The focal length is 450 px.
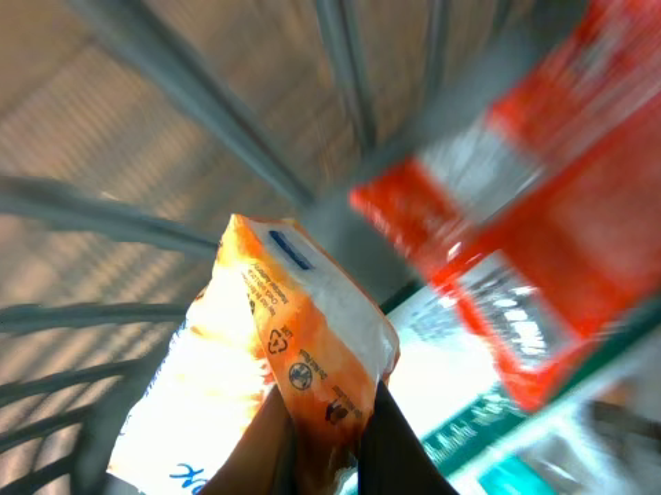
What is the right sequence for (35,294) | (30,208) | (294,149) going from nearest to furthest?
(30,208), (35,294), (294,149)

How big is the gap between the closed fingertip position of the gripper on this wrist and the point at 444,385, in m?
0.110

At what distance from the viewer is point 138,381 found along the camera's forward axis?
0.681 feet

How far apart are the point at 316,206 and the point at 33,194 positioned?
0.424 feet

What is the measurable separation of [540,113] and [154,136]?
14.8 cm

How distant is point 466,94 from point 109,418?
22.2 cm

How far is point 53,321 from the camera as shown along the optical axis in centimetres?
12.0

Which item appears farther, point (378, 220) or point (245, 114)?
point (378, 220)

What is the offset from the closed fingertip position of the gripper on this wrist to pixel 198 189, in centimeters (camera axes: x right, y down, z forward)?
(-3.2, -5.0, 2.4)

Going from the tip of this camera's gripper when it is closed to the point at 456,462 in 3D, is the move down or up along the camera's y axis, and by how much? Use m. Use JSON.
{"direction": "down", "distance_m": 0.056}

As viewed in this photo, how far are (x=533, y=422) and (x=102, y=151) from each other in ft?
0.613

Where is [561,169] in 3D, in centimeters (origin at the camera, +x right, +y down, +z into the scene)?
(8.6, -2.9, 16.9)

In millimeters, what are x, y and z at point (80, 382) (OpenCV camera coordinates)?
(-98, 53, 172)

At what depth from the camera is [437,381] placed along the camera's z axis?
0.623ft

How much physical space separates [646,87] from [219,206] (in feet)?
0.544

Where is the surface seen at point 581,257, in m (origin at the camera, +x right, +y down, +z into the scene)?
(0.092, 0.004, 0.164)

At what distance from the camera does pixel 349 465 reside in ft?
0.244

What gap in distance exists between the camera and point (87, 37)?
0.064 m

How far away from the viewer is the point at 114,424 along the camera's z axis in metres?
0.210

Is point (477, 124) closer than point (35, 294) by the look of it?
No

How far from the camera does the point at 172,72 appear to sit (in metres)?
0.080

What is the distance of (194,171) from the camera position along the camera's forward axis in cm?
11.1

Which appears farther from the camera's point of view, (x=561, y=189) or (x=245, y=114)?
(x=561, y=189)

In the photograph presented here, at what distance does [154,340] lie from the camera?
7.66 inches

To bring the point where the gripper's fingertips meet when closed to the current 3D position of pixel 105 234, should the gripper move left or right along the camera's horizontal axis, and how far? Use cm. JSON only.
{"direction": "left", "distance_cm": 5.1}

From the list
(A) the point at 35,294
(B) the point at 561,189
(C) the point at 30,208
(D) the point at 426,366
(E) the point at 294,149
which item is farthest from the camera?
(D) the point at 426,366

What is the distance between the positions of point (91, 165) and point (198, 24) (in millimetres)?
33
